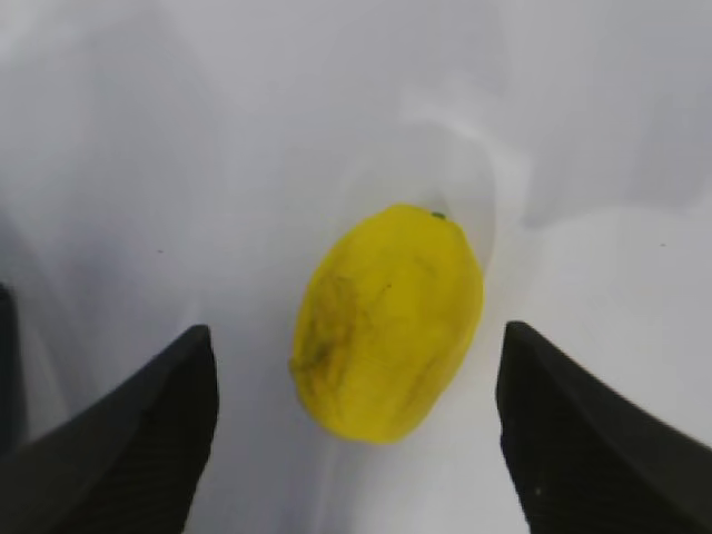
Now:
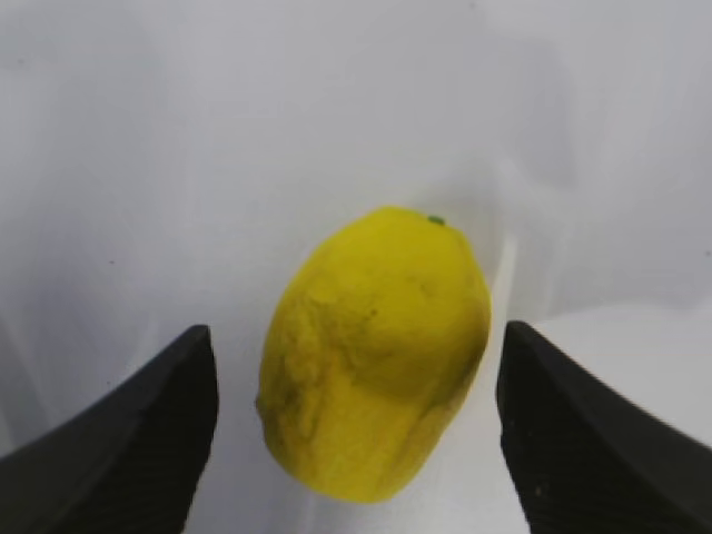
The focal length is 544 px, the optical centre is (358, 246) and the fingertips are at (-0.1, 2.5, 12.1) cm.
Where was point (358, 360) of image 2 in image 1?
[376, 323]
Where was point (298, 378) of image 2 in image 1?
[327, 339]
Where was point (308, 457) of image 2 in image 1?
[334, 402]
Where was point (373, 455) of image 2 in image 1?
[388, 400]
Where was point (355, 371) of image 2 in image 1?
[374, 331]
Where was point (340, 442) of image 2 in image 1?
[362, 388]
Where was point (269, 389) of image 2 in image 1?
[301, 350]
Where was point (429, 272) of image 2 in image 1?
[433, 255]
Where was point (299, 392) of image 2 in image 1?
[328, 350]
